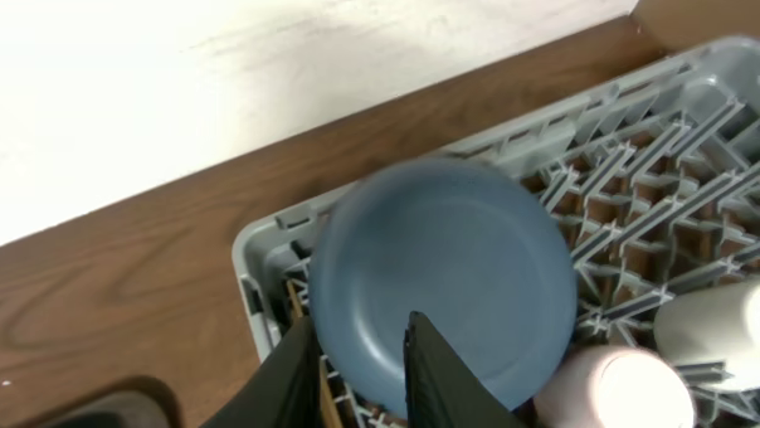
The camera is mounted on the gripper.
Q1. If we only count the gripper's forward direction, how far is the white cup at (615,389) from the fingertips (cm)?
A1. Close to 10.1 centimeters.

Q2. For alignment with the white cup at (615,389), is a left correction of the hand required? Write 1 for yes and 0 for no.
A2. 0

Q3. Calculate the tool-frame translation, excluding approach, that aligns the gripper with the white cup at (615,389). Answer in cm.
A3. Go 15.5 centimeters right and 13.1 centimeters down.

